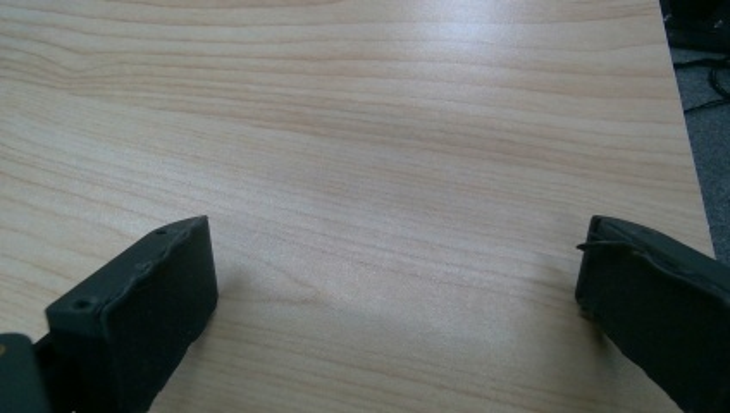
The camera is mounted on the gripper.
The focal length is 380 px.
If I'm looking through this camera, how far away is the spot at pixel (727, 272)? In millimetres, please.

61 millimetres or so.

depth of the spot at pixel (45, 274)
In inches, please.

It's about 4.0 inches away.

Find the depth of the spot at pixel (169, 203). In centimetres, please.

The camera is 11.2 centimetres from the spot at pixel (169, 203).

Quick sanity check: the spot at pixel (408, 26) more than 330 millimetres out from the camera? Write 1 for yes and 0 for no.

0

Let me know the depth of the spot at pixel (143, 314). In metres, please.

About 0.062 metres.

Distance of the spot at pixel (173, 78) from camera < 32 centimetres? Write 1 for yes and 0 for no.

1

